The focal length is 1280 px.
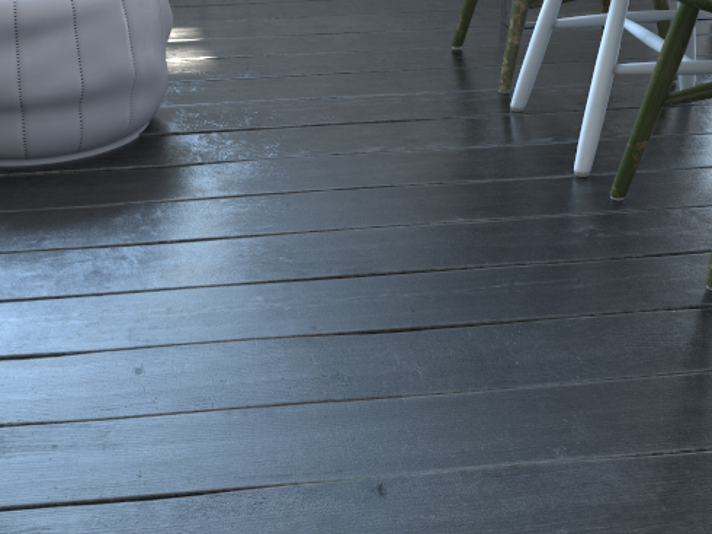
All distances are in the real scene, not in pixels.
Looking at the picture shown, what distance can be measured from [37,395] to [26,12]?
0.88 m

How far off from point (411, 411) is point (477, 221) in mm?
622

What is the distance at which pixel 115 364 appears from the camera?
5.91ft

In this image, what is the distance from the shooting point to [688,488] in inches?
62.7

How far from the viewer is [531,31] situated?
133 inches

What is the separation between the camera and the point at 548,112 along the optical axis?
2786mm

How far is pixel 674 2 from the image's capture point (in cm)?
365

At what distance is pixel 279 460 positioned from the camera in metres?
1.61

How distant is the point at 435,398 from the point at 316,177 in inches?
30.5

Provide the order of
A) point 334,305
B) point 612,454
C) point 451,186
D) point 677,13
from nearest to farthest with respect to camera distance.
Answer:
point 612,454
point 334,305
point 677,13
point 451,186

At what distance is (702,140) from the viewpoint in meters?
2.65

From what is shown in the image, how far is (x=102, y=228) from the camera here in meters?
2.21

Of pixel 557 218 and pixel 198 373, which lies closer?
pixel 198 373

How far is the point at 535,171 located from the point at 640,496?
101cm

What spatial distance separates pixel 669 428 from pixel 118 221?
1005 millimetres

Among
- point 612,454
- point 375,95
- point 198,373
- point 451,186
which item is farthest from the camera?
point 375,95

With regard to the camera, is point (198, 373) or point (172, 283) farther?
point (172, 283)

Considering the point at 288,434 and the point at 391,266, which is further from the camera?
the point at 391,266

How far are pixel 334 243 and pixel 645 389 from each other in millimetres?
601

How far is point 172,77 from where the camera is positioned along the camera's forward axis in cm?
297

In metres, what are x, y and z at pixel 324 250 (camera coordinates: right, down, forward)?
(-0.05, -0.03, 2.15)

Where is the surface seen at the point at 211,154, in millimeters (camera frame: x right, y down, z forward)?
(-286, -222, 2527)

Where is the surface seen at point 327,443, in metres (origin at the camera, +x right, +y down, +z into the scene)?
(-0.04, 0.22, 1.65)
